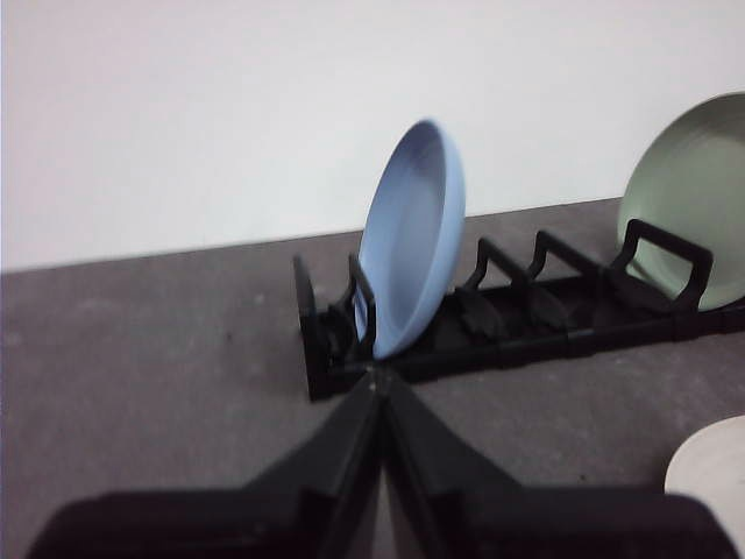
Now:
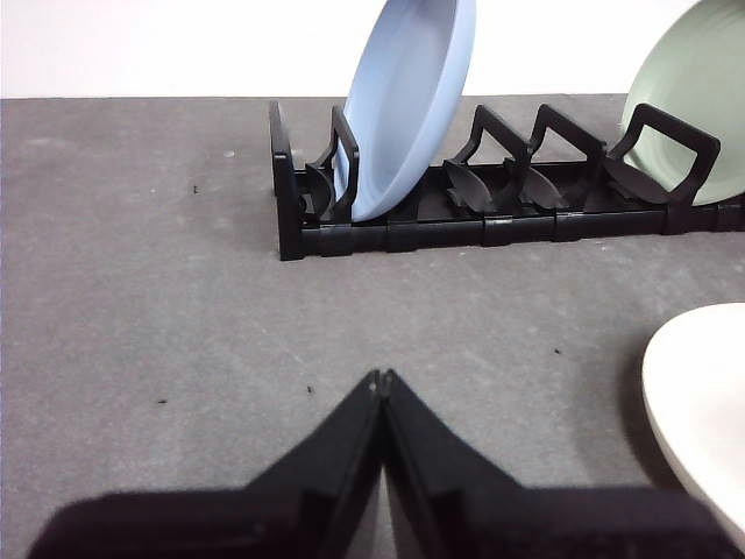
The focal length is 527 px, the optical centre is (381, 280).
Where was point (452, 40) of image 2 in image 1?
[445, 202]
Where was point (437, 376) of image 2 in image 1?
hidden
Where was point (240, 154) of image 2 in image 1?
[269, 298]
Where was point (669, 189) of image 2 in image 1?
[672, 298]
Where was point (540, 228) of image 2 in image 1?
[554, 347]
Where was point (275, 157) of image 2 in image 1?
[300, 309]
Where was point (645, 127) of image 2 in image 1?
[641, 240]
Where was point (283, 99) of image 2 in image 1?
[308, 239]
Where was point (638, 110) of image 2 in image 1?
[631, 225]
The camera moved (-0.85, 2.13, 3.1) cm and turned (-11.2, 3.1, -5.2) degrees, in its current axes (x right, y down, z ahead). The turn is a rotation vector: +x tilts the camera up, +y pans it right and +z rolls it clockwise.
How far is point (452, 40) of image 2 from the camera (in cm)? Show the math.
Same point in image 1: (445, 202)
Lens distortion: small
Corrected for the turn = (445, 202) rotated by (11.2, -3.1, 5.2) degrees = (430, 98)
Shift in y = 98 − 40 = 58 px
Pixels from centre = 98 − 280 = -182 px
Depth = (focal length × move down − pixels from centre × move ahead) ÷ shift = (527 × 2.13 − (-182) × 3.1) ÷ 58 = (1122.51 − (-564.2)) ÷ 58 = 1686.71 ÷ 58 = 29.1 cm
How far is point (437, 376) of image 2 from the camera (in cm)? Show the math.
Same point in image 1: hidden, so can't triangulate
Depth by eye ≈ 29.0 cm
